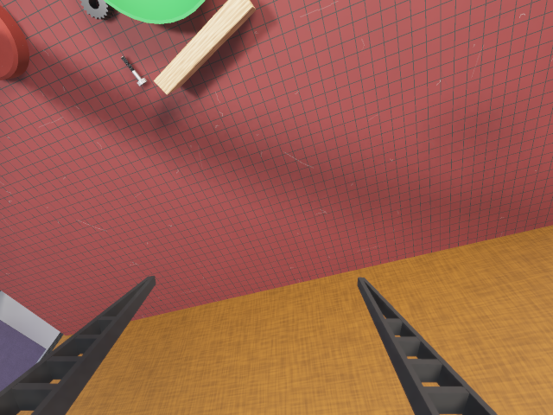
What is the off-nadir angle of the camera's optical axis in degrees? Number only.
34

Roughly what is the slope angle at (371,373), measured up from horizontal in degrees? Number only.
90

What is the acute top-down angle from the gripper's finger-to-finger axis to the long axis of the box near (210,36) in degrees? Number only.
38

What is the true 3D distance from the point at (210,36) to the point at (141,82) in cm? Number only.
12

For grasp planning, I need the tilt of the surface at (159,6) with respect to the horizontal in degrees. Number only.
50

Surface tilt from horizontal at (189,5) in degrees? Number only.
58

